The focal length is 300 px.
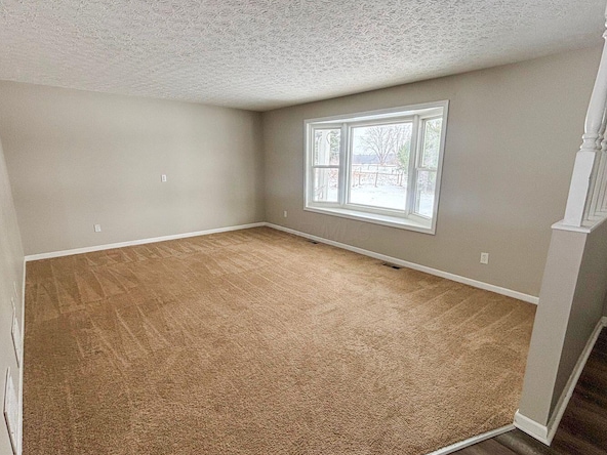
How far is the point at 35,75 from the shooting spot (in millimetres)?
3563

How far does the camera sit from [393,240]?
167 inches

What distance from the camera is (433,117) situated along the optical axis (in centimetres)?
384

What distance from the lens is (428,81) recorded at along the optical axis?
3.61 metres

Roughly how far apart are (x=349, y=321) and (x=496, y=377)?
1.13m

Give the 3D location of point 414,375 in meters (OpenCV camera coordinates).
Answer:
(0.74, 0.99, 1.99)

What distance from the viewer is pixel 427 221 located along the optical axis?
404 cm

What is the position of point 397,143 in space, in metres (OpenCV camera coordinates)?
(1.37, -1.21, 4.41)

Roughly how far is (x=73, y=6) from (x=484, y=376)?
11.7 ft

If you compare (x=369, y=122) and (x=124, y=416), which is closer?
(x=124, y=416)

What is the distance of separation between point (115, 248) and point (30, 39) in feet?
10.3

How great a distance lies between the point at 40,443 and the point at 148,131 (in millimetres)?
4499

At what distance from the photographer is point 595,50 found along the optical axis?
2.52 metres

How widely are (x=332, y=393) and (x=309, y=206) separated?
4.02 metres

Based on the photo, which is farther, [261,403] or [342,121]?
[342,121]

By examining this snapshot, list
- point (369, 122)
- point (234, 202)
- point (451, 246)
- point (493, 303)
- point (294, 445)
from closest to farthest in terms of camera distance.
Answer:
point (294, 445) < point (493, 303) < point (451, 246) < point (369, 122) < point (234, 202)

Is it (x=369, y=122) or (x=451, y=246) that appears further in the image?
(x=369, y=122)

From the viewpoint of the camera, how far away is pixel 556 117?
2.75 metres

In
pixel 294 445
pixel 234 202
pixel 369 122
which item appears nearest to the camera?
pixel 294 445

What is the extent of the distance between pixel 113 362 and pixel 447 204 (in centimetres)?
362

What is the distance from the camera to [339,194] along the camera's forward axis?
5.27m

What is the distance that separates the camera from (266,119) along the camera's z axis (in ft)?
20.4

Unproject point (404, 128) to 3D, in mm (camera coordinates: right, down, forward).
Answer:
(1427, -1394, 4288)
